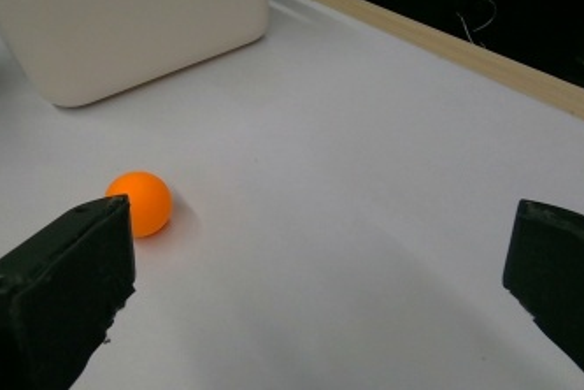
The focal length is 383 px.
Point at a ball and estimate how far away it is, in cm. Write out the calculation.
Location: (142, 203)
Edges: (124, 172), (162, 229)
Span in pixels = √((162 − 124)² + (229 − 172)²) = 69 px
Actual span ≈ 4.1 cm
Distance from the camera = focal length × actual span / span in pixels = 383 × 4.1 / 69 = 22.8 cm
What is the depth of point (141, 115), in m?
0.33
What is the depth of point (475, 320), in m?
0.20
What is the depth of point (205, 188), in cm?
27.2
